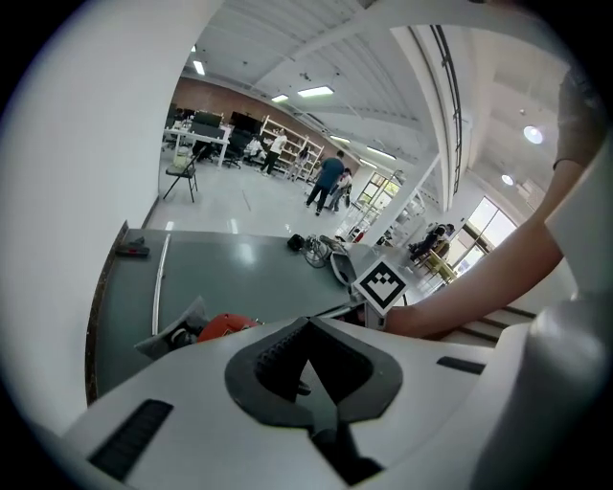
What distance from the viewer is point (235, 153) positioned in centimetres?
375.8

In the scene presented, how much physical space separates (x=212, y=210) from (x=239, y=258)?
4.462 ft

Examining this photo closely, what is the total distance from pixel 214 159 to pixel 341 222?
4.713 m

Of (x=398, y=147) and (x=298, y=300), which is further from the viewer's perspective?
(x=398, y=147)

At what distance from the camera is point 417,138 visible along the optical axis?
7.763 feet

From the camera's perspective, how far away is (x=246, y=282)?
1.009m

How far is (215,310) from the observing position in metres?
0.751

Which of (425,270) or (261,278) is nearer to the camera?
(261,278)

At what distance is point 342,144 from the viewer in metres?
5.895

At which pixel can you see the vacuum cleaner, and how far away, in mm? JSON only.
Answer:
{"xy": [225, 325], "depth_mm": 380}

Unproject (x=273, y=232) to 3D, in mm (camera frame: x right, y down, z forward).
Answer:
(-541, -239, 2318)

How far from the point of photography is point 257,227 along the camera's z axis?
218.5 centimetres

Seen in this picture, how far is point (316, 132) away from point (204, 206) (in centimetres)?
623.4

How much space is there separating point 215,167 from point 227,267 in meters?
3.883

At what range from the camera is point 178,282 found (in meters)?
0.740

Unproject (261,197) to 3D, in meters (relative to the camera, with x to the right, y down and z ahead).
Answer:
(-1.030, -1.136, 3.167)

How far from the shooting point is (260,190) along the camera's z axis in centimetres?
342.3

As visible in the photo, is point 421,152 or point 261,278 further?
point 421,152
